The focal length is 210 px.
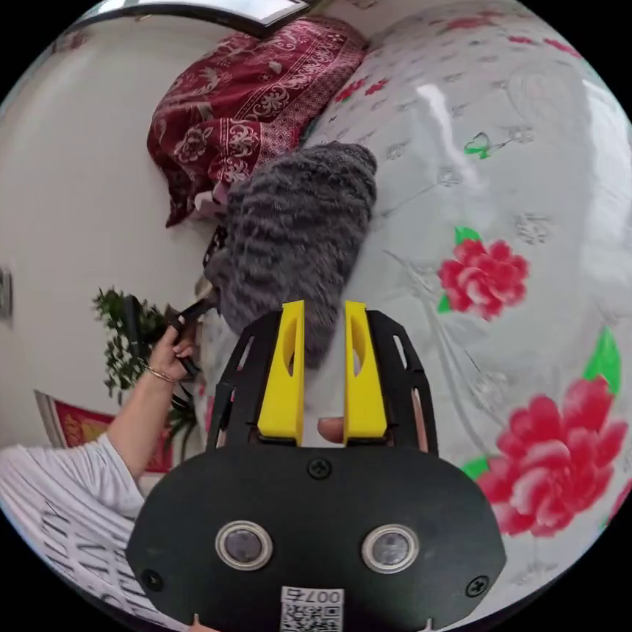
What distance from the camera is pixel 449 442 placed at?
0.432 feet

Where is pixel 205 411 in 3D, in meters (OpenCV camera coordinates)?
(-0.385, 0.335, 0.618)

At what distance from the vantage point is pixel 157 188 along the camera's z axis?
68.6 centimetres

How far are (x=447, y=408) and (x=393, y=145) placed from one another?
0.365 m

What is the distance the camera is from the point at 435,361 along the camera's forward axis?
16.2 cm

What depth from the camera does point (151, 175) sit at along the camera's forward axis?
0.641m

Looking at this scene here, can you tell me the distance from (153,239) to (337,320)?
1.009m

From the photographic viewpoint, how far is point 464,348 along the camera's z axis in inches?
5.73

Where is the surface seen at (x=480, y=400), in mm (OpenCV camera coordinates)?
(129, 68, 124)

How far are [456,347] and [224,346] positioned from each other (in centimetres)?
58.8

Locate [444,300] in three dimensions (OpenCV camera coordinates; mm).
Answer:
(117, -13, 167)

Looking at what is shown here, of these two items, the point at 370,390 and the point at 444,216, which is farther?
the point at 444,216

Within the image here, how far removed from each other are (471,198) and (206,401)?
0.836m

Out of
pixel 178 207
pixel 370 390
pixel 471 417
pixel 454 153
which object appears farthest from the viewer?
pixel 178 207

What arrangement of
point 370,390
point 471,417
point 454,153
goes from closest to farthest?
point 370,390
point 471,417
point 454,153

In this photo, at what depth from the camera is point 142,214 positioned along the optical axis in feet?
2.261

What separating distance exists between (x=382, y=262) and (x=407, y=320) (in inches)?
3.05

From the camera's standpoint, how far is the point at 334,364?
247mm

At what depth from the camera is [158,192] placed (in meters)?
0.694

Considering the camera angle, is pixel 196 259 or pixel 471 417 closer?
pixel 471 417

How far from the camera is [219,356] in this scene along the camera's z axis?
0.599 meters

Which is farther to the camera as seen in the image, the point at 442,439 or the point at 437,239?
the point at 437,239

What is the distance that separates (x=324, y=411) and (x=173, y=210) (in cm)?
100.4
